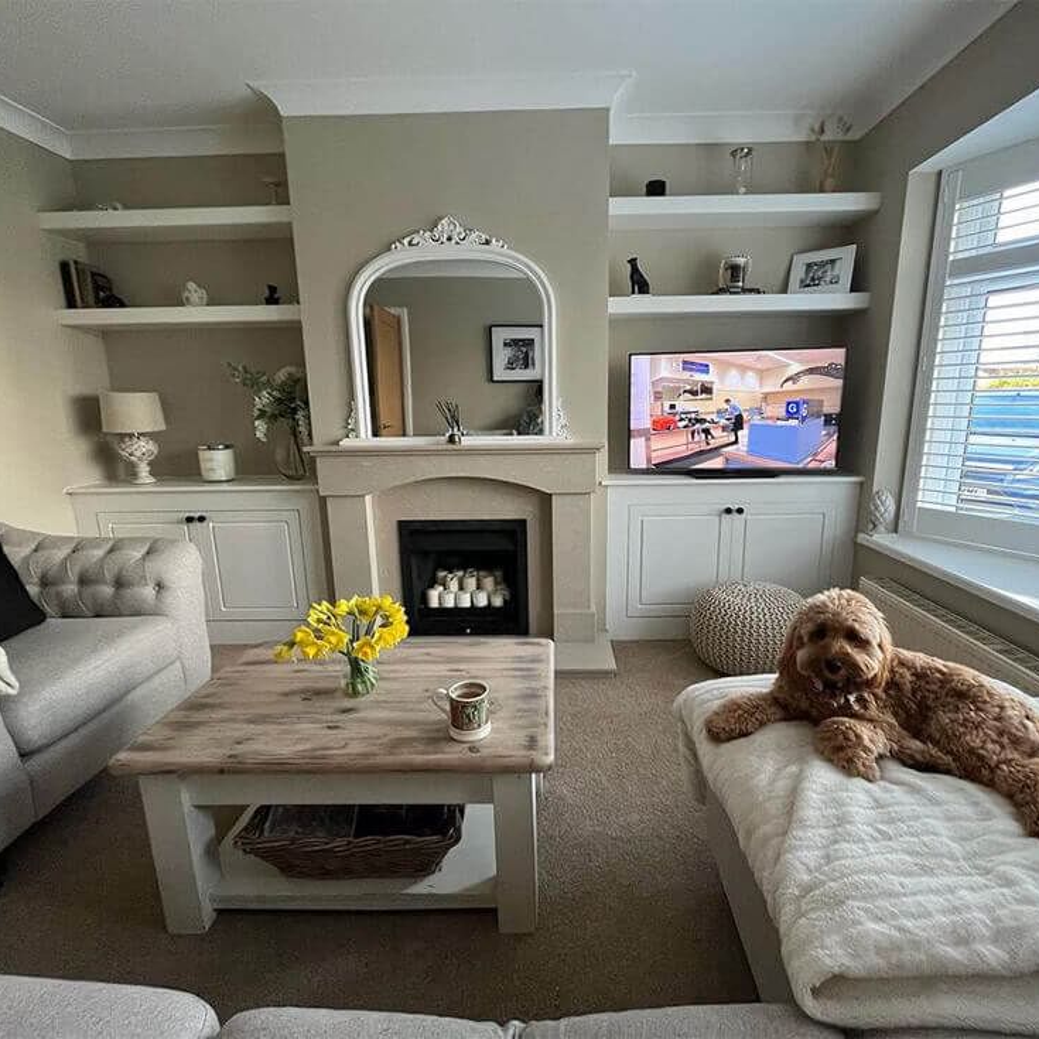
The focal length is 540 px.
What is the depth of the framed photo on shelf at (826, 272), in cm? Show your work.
Opposite edges: (789, 268), (854, 268)
True size: about 32.9 cm
Apparent size = 854 - 789 = 65 px
Depth = focal length * true size / apparent size = 540 * 32.9 / 65 = 273.3 cm
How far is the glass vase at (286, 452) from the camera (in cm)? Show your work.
Opposite edges: (280, 425), (297, 480)
True size: about 30.9 cm
Apparent size = sqrt((297 - 280)^2 + (480 - 425)^2) = 58 px
Depth = focal length * true size / apparent size = 540 * 30.9 / 58 = 287.7 cm
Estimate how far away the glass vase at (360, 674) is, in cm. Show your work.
Opposite edges: (356, 656), (356, 698)
True size: about 11.1 cm
Apparent size = 698 - 656 = 42 px
Depth = focal length * true size / apparent size = 540 * 11.1 / 42 = 142.7 cm
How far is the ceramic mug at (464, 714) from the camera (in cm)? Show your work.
Opposite edges: (464, 679), (464, 743)
True size: about 14.6 cm
Apparent size = 743 - 679 = 64 px
Depth = focal length * true size / apparent size = 540 * 14.6 / 64 = 123.2 cm
